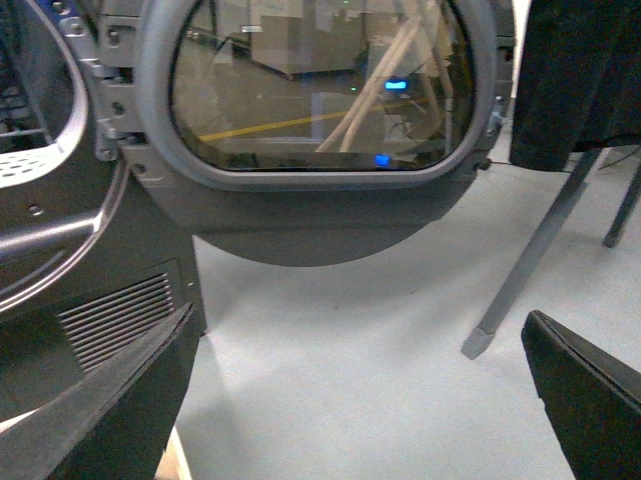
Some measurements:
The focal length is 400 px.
depth of the spot at column 365, row 417
Reply in plain English.
0.665 m.
Between the spot at column 141, row 429 and the spot at column 57, row 311, what's the distance? Reply in plain English.
The distance is about 0.619 m.
How far does the spot at column 296, row 344 lie from the point of view of this shot? Reply in plain English.
The depth is 0.812 m.
Depth of the spot at column 128, row 421 from the viewer? Reply in plain English.
The spot at column 128, row 421 sits about 0.071 m away.
